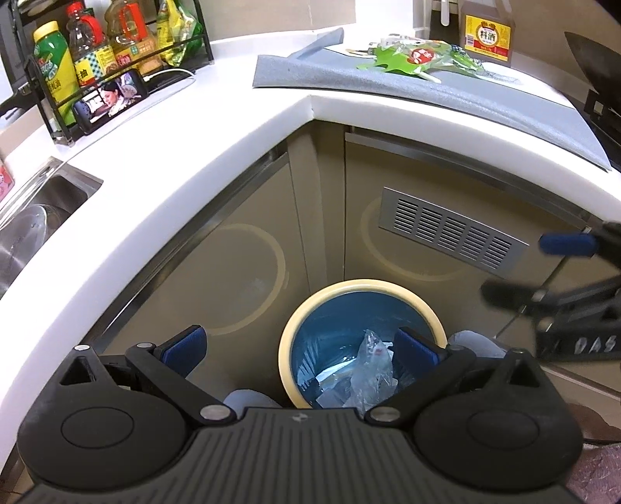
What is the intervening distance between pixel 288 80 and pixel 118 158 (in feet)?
0.80

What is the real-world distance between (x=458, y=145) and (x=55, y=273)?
0.41m

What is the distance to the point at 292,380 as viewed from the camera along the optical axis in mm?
437

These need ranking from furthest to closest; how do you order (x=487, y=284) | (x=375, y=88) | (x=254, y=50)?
(x=254, y=50) > (x=487, y=284) > (x=375, y=88)

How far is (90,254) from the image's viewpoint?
0.18 metres

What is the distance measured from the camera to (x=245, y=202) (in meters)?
0.32

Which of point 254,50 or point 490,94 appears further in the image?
point 254,50

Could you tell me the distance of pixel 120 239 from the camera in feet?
0.62

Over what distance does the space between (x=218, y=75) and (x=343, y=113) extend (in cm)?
31.8

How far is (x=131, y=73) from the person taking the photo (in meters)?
0.43

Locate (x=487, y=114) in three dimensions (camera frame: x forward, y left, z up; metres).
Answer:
(0.249, -0.210, 0.165)

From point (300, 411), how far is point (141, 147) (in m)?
0.35

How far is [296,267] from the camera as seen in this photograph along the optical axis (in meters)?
0.51

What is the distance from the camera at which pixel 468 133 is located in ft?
0.82

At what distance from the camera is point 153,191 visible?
223 millimetres

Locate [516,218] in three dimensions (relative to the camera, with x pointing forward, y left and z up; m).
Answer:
(0.297, -0.277, 0.054)

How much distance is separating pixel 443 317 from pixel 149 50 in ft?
2.78

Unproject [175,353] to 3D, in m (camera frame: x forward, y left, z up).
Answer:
(0.107, 0.053, -0.039)

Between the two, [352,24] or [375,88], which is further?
[352,24]

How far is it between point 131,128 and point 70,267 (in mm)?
288

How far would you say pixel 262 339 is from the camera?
489 millimetres

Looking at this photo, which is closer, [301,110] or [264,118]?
[264,118]

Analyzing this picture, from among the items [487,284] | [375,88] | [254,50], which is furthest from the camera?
[254,50]
